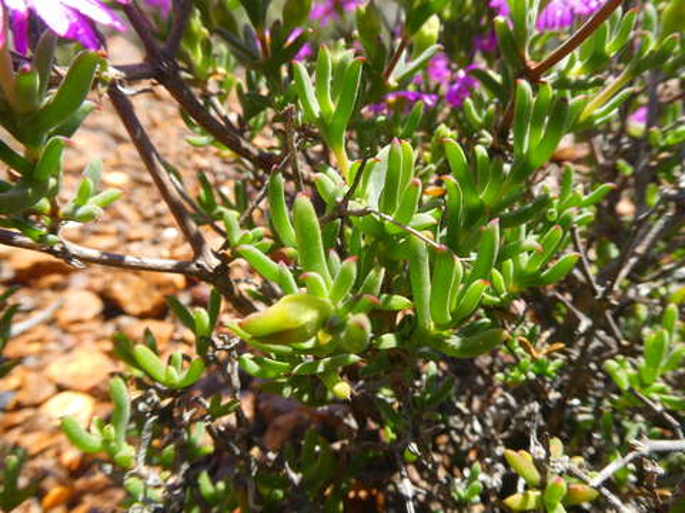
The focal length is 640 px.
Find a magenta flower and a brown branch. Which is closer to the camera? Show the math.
Magenta flower: pixel (461, 86), depth ≈ 25.7 cm
Brown branch: pixel (160, 175), depth ≈ 18.5 cm
Depths: 18.5 < 25.7
Closer to the camera: brown branch
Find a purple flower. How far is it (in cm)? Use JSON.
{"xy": [401, 101], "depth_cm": 20.4}
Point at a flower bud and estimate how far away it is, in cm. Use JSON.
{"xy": [288, 319], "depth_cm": 11.6}
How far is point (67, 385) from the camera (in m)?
0.27
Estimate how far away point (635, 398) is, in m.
0.19
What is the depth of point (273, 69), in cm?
18.3
